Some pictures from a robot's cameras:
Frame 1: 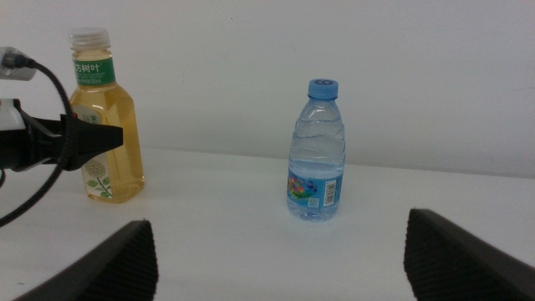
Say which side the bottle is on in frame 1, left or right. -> Left
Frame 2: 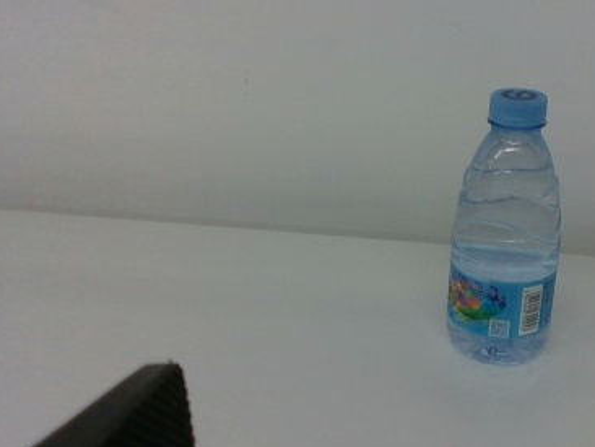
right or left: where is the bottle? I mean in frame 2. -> Right
